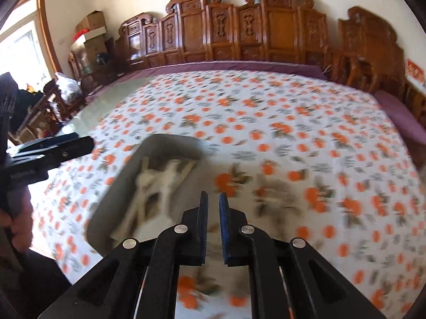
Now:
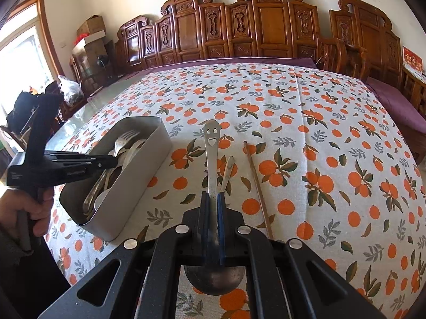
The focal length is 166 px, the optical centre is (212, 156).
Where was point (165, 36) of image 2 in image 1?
[169, 35]
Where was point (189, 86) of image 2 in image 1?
[211, 96]
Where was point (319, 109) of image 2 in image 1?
[344, 132]
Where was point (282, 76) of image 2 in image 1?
[303, 91]
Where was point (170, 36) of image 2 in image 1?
[175, 35]
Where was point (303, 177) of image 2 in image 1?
[339, 203]
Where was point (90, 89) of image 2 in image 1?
[89, 88]
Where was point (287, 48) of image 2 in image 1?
[295, 54]
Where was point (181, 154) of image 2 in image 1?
[224, 180]
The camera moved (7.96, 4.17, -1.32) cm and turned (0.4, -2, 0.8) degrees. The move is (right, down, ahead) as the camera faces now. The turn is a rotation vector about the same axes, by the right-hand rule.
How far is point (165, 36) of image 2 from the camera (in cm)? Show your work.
In image 1: (169, 35)
Lens distortion: too large to triangulate
Depth ≈ 119.7 cm
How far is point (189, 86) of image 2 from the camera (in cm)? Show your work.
In image 1: (211, 96)
Lens distortion: too large to triangulate
Depth ≈ 47.2 cm
